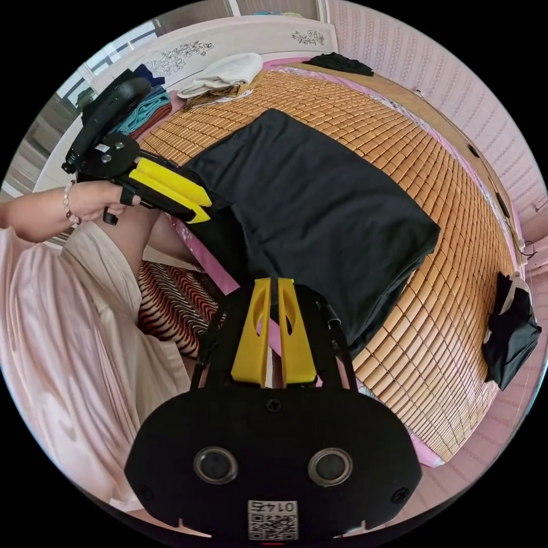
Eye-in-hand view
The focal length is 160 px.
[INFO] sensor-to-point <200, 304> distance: 42.0 centimeters.
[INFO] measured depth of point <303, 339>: 7.3 centimeters.
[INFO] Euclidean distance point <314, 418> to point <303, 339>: 3.8 centimeters.
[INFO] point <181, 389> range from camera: 19.5 centimeters.
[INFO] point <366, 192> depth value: 27.9 centimeters.
